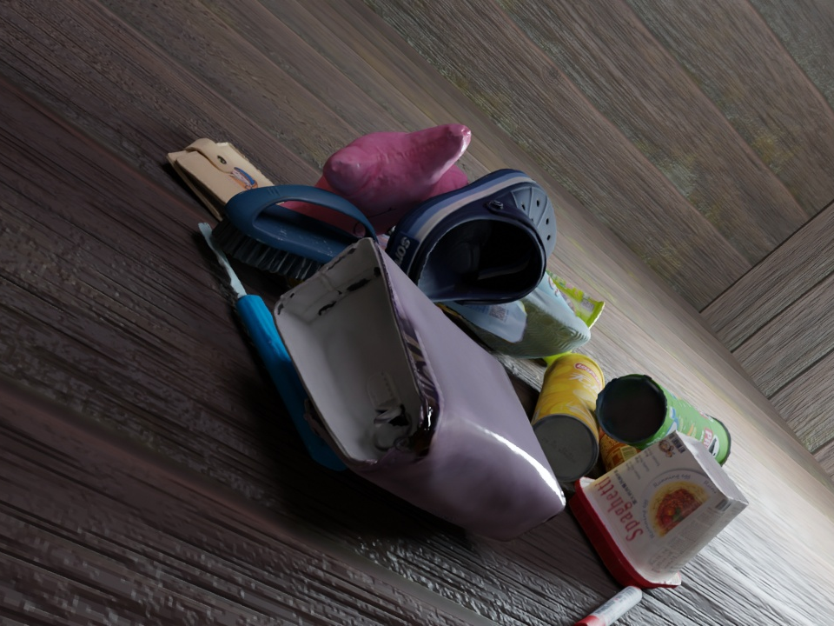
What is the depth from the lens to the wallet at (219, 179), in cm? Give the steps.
Edges: (167, 154), (222, 219)
Real size parallel to the image plane ~ 7.3 cm
Apparent size = sqrt((222 - 167)**2 + (219 - 154)**2) = 85 px
Focal length ~ 800 px
Depth = focal length * real size / apparent size = 800 * 7.3 / 85 = 68.7 cm
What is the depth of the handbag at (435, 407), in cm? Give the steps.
Edges: (298, 284), (539, 525)
Real size parallel to the image plane ~ 22.3 cm
Apparent size = sqrt((539 - 298)**2 + (525 - 284)**2) = 341 px
Depth = focal length * real size / apparent size = 800 * 22.3 / 341 = 52.3 cm
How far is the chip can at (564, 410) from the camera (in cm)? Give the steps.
Edges: (573, 352), (561, 484)
Real size parallel to the image plane ~ 14.0 cm
Apparent size = sqrt((573 - 561)**2 + (484 - 352)**2) = 133 px
Depth = focal length * real size / apparent size = 800 * 14.0 / 133 = 84.2 cm
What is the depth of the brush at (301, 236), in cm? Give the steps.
Edges: (236, 194), (374, 238)
Real size parallel to the image plane ~ 11.3 cm
Apparent size = sqrt((374 - 236)**2 + (238 - 194)**2) = 145 px
Depth = focal length * real size / apparent size = 800 * 11.3 / 145 = 62.3 cm
